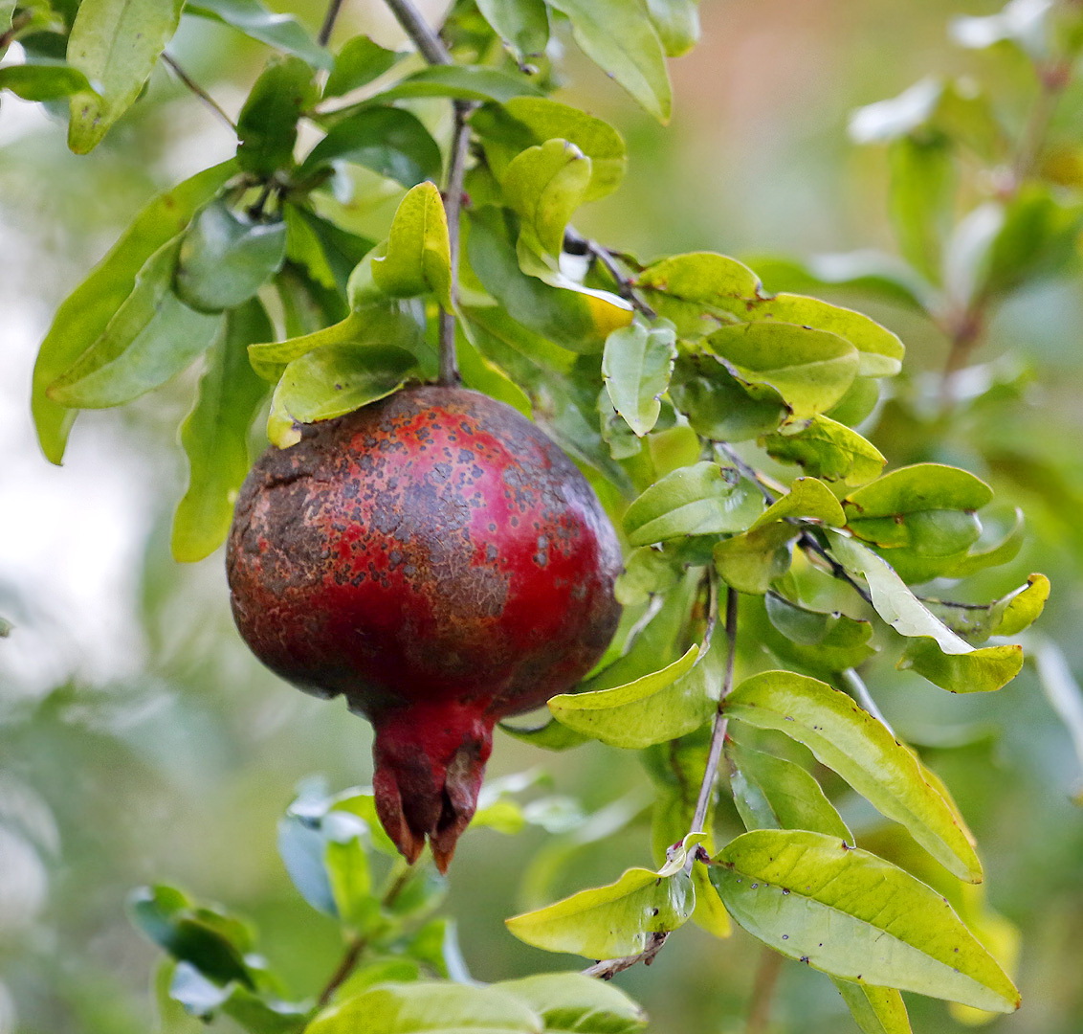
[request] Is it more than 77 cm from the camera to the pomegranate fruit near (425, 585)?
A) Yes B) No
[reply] B
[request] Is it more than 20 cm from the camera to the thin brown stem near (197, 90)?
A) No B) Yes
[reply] B
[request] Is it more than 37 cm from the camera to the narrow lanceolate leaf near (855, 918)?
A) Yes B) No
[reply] B
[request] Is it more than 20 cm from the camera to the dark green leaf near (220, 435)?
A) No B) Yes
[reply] B
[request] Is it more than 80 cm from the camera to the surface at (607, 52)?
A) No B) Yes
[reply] A
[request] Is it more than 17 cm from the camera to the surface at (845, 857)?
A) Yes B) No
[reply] A
